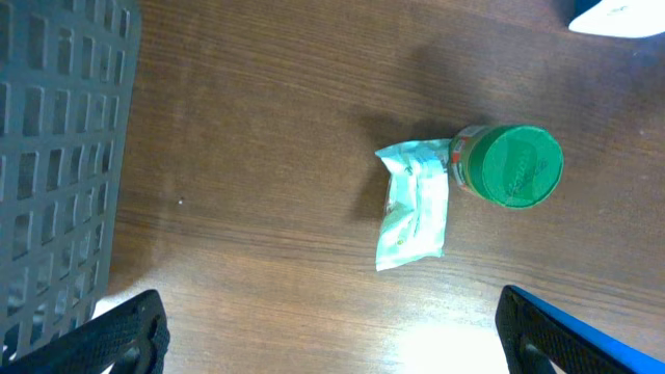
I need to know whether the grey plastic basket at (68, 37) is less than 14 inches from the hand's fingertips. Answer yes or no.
yes
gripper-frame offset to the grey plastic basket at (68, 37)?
left: 6.7 inches, up: 2.5 inches and forward: 6.4 inches
